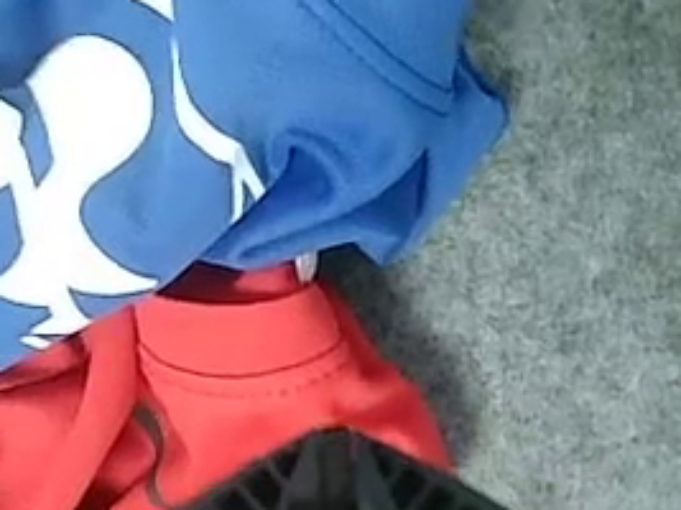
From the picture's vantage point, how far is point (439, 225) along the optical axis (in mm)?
270

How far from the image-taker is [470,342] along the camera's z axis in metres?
0.269

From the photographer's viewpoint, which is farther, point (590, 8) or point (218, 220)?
point (590, 8)

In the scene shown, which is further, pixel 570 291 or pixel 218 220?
pixel 570 291

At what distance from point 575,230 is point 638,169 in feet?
0.066

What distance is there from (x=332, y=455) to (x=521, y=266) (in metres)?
0.146

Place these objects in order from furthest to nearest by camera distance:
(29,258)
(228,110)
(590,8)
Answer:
(590,8)
(29,258)
(228,110)

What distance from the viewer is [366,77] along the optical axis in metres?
0.207

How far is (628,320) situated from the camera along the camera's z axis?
262mm

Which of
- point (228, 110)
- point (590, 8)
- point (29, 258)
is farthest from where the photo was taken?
point (590, 8)

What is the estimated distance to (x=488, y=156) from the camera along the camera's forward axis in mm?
268

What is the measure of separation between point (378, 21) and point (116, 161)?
0.198ft

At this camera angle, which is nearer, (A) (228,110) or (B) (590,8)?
(A) (228,110)

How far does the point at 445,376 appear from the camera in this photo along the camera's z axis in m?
0.270

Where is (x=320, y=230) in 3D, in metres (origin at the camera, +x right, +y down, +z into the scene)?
(-0.004, -0.005, 0.232)

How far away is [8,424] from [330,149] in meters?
0.094

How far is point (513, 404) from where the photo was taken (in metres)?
0.267

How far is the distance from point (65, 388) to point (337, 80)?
0.323 feet

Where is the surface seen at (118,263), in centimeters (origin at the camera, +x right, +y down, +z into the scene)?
(-4.3, 0.2, 22.6)

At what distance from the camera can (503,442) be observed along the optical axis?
0.268 m

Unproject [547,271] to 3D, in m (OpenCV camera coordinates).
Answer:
(0.048, 0.004, 0.265)

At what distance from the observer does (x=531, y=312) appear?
266 millimetres

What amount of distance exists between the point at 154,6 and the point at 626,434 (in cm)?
14.1
